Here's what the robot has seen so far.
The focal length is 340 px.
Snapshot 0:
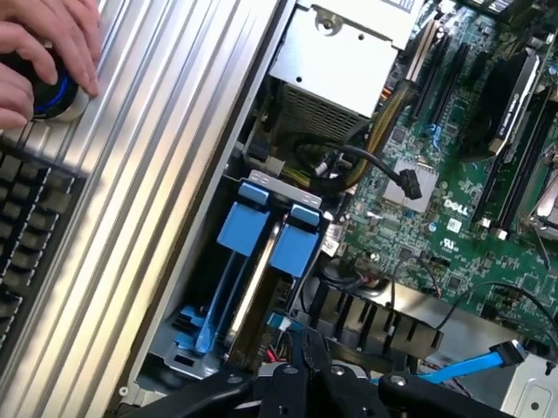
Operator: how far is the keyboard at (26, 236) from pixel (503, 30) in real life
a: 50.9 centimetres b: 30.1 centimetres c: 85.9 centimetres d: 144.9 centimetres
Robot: a
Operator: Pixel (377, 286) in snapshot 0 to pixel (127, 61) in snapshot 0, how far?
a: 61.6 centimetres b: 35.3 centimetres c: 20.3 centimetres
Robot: b
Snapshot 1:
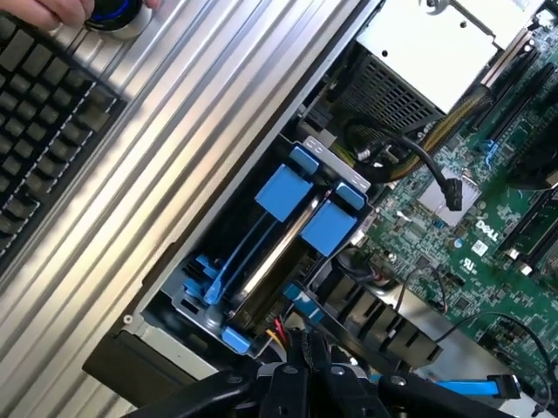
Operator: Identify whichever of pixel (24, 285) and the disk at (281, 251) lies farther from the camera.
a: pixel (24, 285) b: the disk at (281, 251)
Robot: a
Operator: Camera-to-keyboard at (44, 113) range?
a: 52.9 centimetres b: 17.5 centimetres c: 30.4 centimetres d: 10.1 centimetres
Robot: c
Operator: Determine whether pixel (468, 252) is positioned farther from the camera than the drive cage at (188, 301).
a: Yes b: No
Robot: a
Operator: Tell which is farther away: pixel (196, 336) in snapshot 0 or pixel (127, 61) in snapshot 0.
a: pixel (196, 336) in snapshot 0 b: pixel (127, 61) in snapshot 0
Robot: b
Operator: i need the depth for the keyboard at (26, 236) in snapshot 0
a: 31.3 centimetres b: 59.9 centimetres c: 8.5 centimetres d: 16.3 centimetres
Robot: a
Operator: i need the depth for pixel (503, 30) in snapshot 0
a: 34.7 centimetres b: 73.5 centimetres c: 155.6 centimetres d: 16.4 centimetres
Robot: a
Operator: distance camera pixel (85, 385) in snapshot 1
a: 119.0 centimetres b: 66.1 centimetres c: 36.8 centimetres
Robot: c
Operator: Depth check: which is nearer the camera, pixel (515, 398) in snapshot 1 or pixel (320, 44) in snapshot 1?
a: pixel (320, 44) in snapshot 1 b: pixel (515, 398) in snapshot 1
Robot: b
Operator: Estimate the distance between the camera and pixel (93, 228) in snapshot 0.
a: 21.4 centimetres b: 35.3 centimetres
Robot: b
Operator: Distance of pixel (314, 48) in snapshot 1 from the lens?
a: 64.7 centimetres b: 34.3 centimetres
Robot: b
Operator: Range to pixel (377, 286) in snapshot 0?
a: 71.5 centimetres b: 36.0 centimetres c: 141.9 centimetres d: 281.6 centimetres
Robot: b
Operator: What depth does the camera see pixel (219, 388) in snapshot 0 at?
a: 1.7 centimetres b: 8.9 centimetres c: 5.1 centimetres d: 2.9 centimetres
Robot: b
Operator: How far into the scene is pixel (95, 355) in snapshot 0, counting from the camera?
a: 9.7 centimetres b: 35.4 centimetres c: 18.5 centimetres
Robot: b
